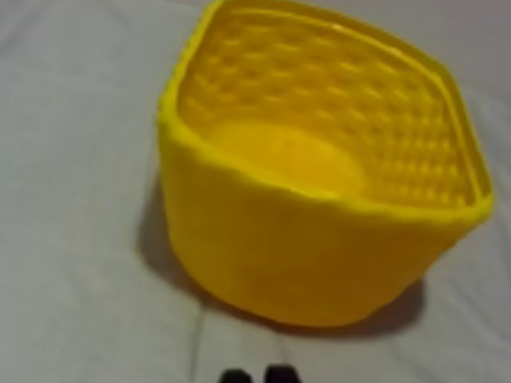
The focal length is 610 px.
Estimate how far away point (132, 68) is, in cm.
49.2
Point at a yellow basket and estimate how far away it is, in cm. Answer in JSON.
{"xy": [318, 221], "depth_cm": 27.1}
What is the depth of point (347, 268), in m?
0.297
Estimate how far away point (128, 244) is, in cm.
35.8
